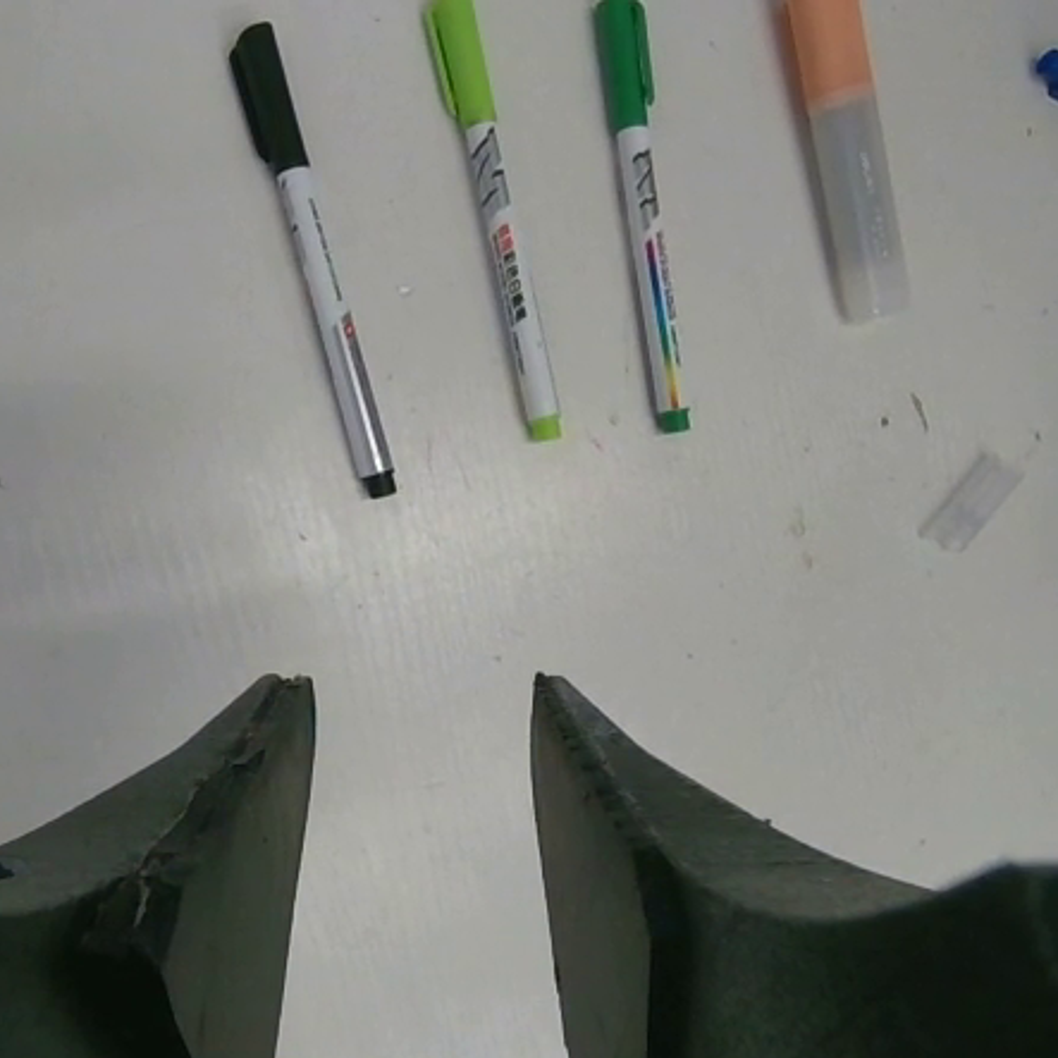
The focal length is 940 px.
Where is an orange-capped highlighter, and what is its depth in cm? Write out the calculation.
Location: (829, 34)
Endpoints: (817, 163), (885, 150)
Size in the image = sqrt((885 - 817)**2 + (163 - 150)**2) = 69 px
Physical size ~ 2.3 cm
Depth = focal length * physical size / size in the image = 940 * 2.3 / 69 = 31.3 cm
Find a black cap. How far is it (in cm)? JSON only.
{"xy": [256, 58], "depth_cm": 26.9}
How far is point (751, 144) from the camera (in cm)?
32.3
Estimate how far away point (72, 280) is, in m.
0.27
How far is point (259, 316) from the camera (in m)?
0.28
